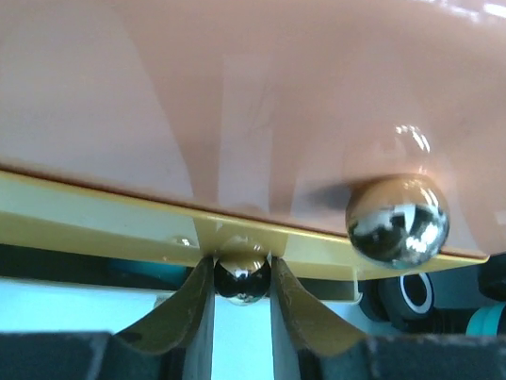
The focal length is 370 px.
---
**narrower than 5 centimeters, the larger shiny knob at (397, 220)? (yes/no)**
yes

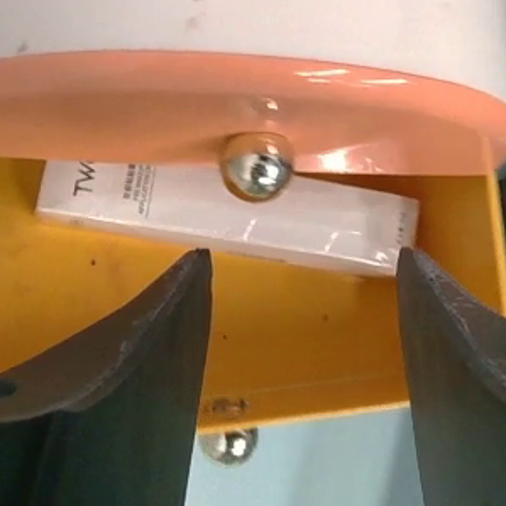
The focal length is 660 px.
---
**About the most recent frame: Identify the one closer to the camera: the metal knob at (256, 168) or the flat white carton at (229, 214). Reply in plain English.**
Weighing the metal knob at (256, 168) against the flat white carton at (229, 214) for camera distance, the nearer is the metal knob.

